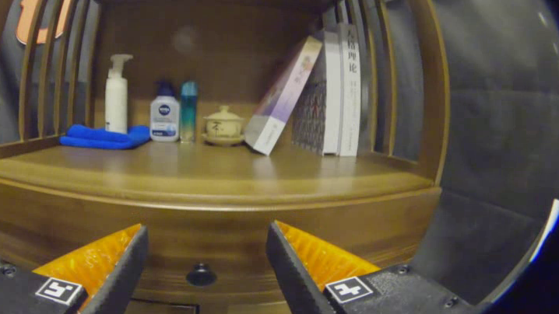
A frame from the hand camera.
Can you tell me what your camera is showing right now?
My gripper is in front of a wooden shelf unit that holds some bottles, a blue cloth, a small lidded cup and a few thick books, with a drawer below.
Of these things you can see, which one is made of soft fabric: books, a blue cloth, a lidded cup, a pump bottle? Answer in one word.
Cloth
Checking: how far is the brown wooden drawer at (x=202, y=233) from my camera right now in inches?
Looking through the camera, the brown wooden drawer at (x=202, y=233) is about 7.3 inches away.
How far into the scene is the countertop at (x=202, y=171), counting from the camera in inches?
From where the picture was taken, the countertop at (x=202, y=171) is about 10.8 inches away.
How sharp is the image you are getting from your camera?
Slightly soft and hazy
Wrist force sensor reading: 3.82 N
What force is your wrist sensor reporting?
My wrist sensor is reporting a force of 3.82 N.
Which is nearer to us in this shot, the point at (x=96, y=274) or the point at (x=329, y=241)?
Weighing the point at (x=96, y=274) against the point at (x=329, y=241) for camera distance, the nearer is the point at (x=96, y=274).
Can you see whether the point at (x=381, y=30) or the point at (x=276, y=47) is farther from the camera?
Between the point at (x=381, y=30) and the point at (x=276, y=47), the greater distance from the camera belongs to the point at (x=276, y=47).
